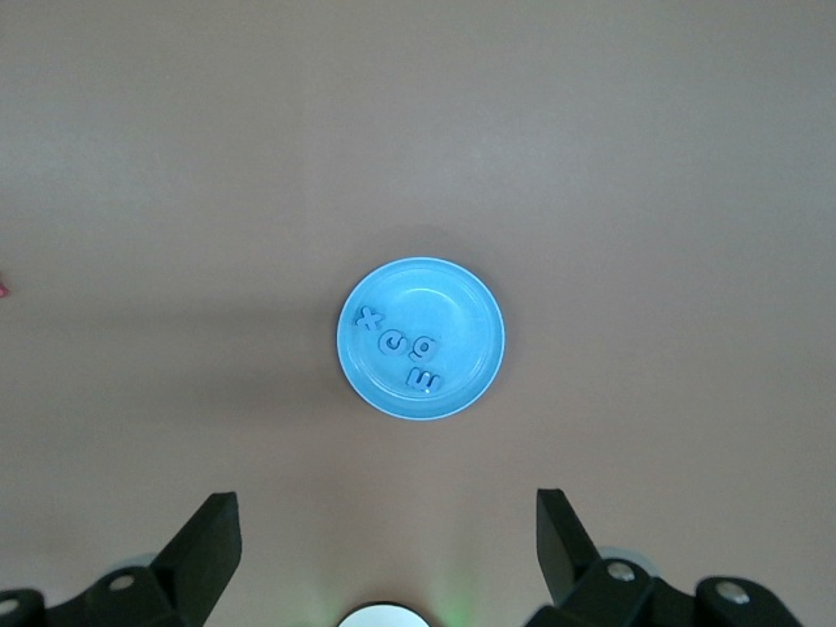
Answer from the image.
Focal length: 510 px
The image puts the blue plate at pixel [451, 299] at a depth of 608mm.
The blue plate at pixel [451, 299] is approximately 198mm in width.
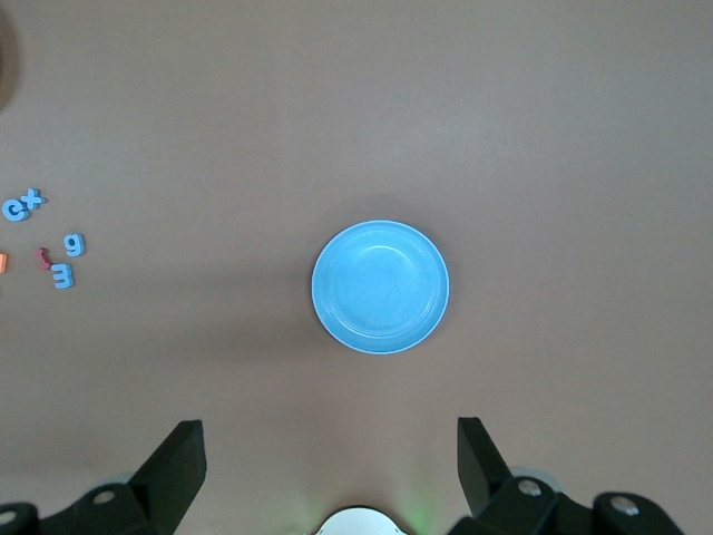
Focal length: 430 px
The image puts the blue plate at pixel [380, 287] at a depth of 641mm.
